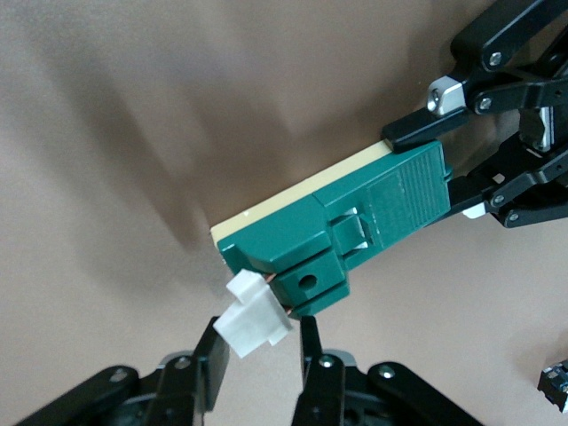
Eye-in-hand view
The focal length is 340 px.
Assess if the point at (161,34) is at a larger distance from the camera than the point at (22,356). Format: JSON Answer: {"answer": false}
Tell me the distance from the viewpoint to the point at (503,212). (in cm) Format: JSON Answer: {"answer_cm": 19}
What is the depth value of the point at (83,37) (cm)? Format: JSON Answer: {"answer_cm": 13}
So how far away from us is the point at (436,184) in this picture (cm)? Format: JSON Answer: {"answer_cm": 17}
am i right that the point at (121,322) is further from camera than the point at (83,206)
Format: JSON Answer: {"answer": true}
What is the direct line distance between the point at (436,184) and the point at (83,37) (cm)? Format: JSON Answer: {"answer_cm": 17}
